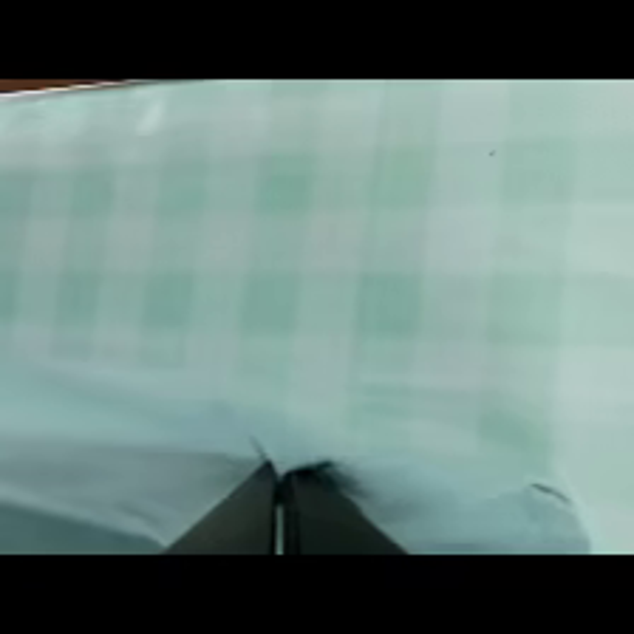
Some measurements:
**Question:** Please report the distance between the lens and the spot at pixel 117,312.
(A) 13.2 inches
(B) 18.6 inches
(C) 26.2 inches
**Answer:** B

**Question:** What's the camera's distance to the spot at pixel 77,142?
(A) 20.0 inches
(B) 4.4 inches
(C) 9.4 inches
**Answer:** A

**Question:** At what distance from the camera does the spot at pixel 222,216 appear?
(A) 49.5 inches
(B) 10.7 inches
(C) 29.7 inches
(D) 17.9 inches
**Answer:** D

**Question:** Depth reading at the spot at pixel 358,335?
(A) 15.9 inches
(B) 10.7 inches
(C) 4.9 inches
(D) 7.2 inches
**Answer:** A

